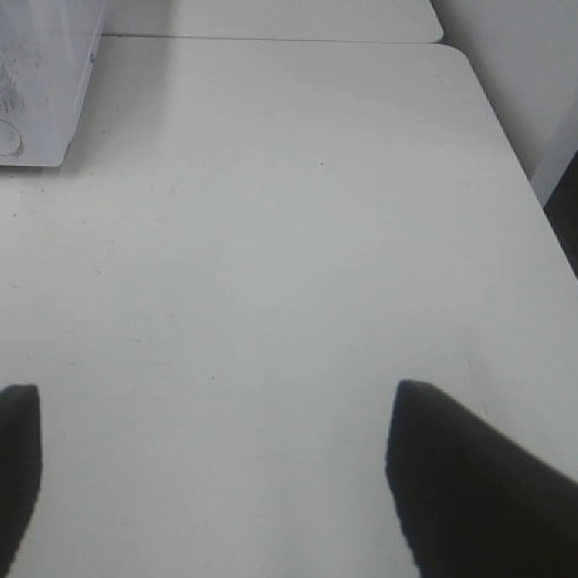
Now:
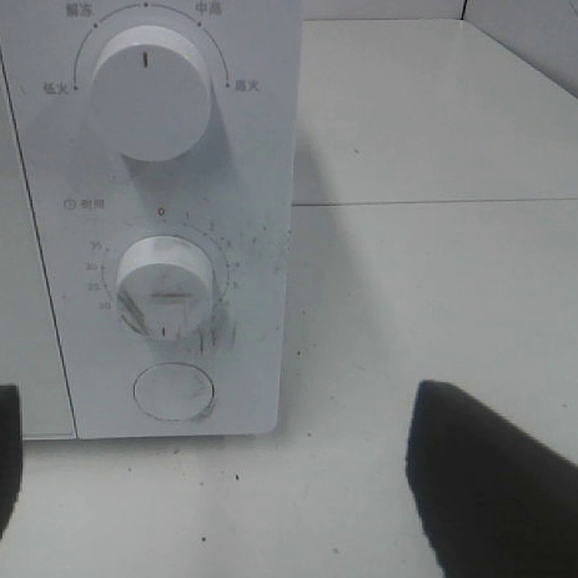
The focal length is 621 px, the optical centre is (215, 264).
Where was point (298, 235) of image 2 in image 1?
[136, 55]
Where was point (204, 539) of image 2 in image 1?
[14, 220]
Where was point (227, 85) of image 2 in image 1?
out of view
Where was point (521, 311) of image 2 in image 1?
[259, 113]
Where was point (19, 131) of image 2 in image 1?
out of view
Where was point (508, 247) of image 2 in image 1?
[279, 71]
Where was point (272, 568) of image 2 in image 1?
[46, 228]
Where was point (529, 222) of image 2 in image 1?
[306, 54]
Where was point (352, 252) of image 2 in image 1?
[169, 69]
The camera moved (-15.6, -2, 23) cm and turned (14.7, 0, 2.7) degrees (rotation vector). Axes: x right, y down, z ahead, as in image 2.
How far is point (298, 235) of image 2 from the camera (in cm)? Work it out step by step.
Match in image 1: (136, 55)
Lens distortion: small
Corrected for the turn = (136, 55) rotated by (-14.7, 0, -2.7) degrees = (134, 225)
Shift in x = 134 − 298 = -164 px
Pixels from centre = 134 − 215 = -81 px
Depth = (focal length × move right − pixels from centre × move ahead) / shift = (621 × (-15.6) − (-81) × 23) / (-164) = (-9687.6 − (-1863)) / (-164) = -7824.6 / (-164) = 47.7 cm
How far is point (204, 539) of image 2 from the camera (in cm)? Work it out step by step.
Match in image 1: (14, 220)
Lens distortion: small
Corrected for the turn = (14, 220) rotated by (-14.7, 0, -2.7) degrees = (13, 390)
Shift in x = 13 − 204 = -191 px
Pixels from centre = 13 − 215 = -202 px
Depth = (focal length × move right − pixels from centre × move ahead) / shift = (621 × (-15.6) − (-202) × 23) / (-191) = (-9687.6 − (-4646)) / (-191) = -5041.6 / (-191) = 26.4 cm
